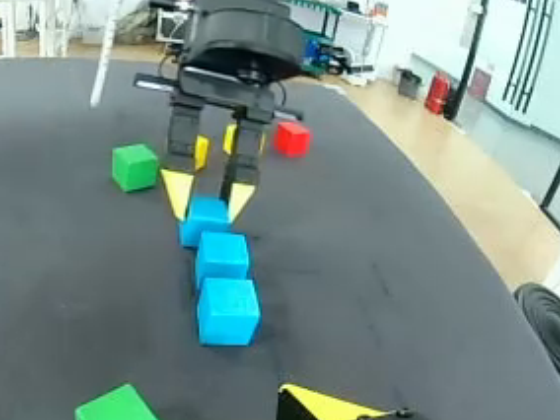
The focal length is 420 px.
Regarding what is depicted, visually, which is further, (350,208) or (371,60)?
(371,60)

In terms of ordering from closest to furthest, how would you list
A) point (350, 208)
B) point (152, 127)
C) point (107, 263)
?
point (107, 263) < point (350, 208) < point (152, 127)

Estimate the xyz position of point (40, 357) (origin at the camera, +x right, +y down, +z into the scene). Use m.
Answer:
(-0.129, 0.083, 0.192)

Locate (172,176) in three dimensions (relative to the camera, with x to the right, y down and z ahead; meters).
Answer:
(-0.079, -0.025, 0.302)

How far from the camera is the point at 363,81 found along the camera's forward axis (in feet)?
14.705

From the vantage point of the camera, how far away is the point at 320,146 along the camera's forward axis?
0.546 meters

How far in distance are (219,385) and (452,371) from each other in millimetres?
183

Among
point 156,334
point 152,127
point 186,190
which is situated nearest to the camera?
point 156,334

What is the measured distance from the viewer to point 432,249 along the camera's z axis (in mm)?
417

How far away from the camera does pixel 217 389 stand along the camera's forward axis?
21.6 centimetres

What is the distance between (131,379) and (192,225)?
0.424 feet

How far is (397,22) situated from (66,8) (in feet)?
12.453

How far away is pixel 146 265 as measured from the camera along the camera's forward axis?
28.0 centimetres

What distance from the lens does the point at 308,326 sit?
0.280 m

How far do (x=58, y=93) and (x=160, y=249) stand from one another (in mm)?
345

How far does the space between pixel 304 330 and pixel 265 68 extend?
0.177 meters

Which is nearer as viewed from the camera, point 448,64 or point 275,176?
point 275,176

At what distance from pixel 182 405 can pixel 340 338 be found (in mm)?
123

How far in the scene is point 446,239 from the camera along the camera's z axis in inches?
17.53

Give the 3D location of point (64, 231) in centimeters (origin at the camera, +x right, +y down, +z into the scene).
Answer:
(-16.0, 1.5, 28.2)

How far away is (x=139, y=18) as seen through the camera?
3646 mm

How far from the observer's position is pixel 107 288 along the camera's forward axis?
0.250 m

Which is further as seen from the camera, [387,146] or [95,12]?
[95,12]
